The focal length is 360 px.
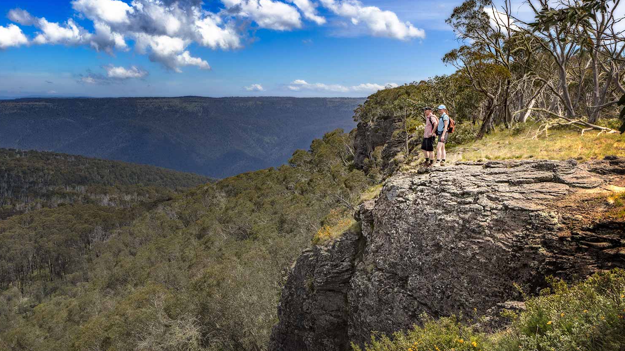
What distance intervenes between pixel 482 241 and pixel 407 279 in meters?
2.34

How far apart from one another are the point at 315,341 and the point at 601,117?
16.3 meters

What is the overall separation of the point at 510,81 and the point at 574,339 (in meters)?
14.2

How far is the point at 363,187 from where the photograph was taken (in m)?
30.4

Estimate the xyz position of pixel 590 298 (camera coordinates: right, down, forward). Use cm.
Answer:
(403, 179, 528)

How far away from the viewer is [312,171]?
2130 inches

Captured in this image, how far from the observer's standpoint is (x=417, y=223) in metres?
9.06

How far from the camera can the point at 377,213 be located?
10.8 metres

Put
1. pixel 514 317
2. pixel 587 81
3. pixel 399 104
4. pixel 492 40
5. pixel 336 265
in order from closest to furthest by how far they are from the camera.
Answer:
pixel 514 317
pixel 336 265
pixel 492 40
pixel 587 81
pixel 399 104

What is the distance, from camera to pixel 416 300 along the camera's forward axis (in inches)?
343

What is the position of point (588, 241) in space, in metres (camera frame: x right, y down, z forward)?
(4.87, 1.16, 6.42)

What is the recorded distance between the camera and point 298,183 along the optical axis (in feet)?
163

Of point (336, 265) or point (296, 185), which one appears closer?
point (336, 265)

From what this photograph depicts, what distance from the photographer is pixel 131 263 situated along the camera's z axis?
55.9m

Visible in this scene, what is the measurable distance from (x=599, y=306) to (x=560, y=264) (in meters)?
1.82

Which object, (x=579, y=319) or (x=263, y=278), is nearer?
(x=579, y=319)

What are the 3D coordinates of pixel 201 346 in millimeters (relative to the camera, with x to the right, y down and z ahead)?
(-7536, 11624, 24519)

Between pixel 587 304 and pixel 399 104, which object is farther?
pixel 399 104

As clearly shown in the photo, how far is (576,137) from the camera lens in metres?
11.1

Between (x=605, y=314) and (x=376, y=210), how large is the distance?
21.5 feet

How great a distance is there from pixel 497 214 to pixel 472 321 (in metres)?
2.22

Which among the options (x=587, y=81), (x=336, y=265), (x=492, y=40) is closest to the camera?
(x=336, y=265)

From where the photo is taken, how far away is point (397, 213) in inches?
386
